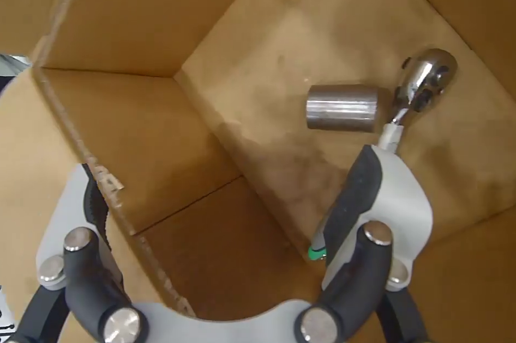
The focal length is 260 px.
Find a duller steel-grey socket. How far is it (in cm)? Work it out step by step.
Position in the image: (343, 106)
Edge pixels: (306, 105), (389, 110)
Apparent size = √((389 - 306)² + (110 - 105)²) = 83 px
True size ≈ 7.0 cm
Depth = focal length × true size / apparent size = 260 × 7.0 / 83 = 21.9 cm
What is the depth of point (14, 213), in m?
0.187
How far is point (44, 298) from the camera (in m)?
0.072
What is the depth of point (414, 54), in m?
0.203
